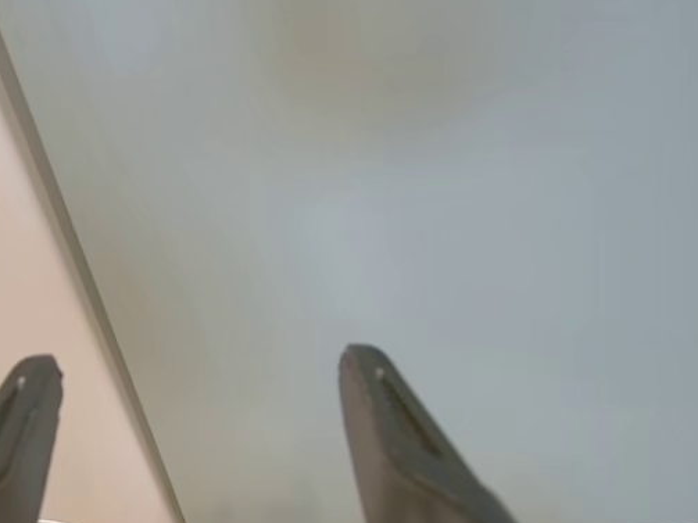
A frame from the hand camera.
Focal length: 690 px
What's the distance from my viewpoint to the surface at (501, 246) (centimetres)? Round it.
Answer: 36 centimetres
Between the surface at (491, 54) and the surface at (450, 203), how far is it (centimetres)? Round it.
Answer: 7 centimetres
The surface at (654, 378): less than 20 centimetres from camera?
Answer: nope
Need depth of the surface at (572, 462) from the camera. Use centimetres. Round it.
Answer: 47 centimetres
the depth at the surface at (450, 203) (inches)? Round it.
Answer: 14 inches
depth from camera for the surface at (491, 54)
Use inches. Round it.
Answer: 12 inches
